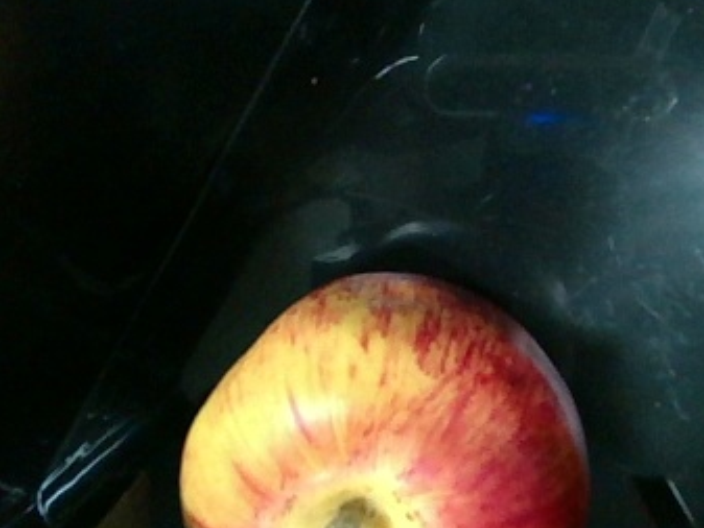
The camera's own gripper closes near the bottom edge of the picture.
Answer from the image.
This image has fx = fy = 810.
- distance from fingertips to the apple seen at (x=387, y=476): 44 millimeters
